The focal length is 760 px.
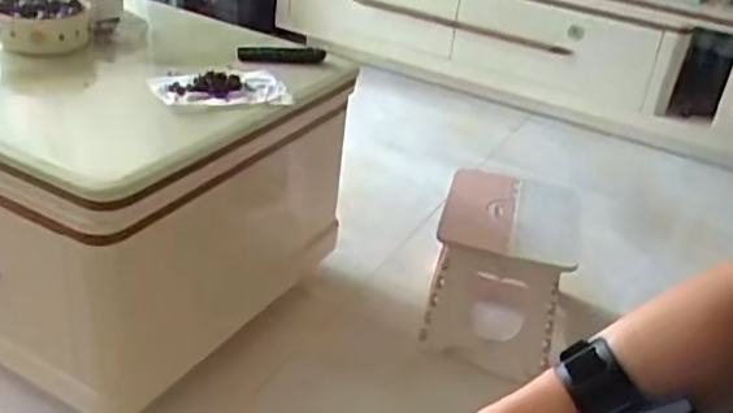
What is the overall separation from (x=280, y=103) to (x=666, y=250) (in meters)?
1.012

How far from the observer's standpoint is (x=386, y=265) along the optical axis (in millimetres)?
1465

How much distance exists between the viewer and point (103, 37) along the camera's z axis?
1.182m

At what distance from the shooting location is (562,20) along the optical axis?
186.2cm

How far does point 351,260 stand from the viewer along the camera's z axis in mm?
1443

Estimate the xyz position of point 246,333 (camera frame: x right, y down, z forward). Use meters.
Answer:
(-0.190, 0.200, 1.206)

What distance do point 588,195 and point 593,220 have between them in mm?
62

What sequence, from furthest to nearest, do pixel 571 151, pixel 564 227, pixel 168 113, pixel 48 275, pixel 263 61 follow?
pixel 571 151 → pixel 564 227 → pixel 48 275 → pixel 263 61 → pixel 168 113

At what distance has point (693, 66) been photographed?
1892mm

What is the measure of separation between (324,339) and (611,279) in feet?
2.150

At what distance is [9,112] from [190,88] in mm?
244

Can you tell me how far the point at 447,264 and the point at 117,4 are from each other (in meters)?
0.667

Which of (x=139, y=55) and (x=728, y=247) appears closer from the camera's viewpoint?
(x=139, y=55)

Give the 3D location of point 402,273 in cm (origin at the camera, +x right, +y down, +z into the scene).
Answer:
(6.9, 12.9, 147.0)

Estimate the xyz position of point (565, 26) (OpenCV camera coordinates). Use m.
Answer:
(0.490, -0.442, 1.873)

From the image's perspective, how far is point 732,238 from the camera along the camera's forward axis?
1694mm

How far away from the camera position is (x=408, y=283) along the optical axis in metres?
1.456

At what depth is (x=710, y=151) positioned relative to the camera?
5.985ft

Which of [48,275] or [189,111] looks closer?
[189,111]

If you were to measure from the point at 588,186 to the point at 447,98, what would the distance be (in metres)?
0.453

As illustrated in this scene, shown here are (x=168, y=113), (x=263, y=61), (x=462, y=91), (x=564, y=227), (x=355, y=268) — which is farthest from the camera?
(x=462, y=91)

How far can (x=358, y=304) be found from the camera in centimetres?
138.7

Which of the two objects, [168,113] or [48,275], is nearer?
[168,113]
